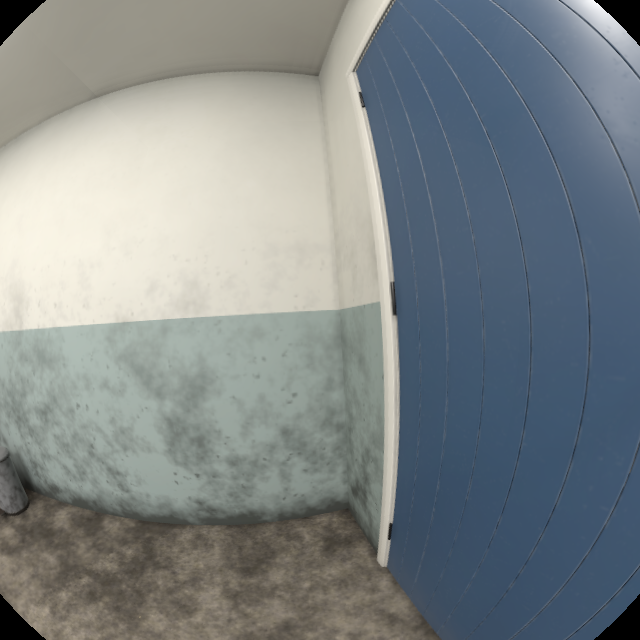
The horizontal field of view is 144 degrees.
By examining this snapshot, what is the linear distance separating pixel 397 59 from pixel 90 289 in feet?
4.770

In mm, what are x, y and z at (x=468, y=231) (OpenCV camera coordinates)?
(265, -158, 381)

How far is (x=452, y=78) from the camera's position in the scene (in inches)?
11.60

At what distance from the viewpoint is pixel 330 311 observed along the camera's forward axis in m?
1.090

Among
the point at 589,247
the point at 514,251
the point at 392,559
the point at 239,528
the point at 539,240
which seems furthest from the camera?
the point at 239,528

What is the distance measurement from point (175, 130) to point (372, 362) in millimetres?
1463

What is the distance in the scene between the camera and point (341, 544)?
0.819m

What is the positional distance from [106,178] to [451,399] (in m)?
1.655

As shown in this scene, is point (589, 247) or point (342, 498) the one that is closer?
point (589, 247)

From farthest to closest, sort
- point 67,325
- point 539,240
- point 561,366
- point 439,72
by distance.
point 67,325 → point 439,72 → point 539,240 → point 561,366

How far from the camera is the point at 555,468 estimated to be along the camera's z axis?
202 mm

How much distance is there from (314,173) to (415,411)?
1.102 metres

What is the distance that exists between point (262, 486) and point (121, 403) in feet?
2.460

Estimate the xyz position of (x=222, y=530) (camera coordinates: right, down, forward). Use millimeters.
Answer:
(-481, 1039, 883)

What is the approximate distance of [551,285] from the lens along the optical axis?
0.237 meters

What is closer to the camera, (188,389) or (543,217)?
(543,217)

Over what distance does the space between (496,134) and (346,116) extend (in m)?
0.799

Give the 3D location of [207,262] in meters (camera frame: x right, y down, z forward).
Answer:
(-0.467, -0.239, 0.965)

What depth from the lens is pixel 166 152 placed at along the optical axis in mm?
905

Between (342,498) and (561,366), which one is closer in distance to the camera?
(561,366)

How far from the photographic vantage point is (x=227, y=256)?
0.986m

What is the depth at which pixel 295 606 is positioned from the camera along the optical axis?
0.475 m

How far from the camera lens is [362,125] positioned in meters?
0.679
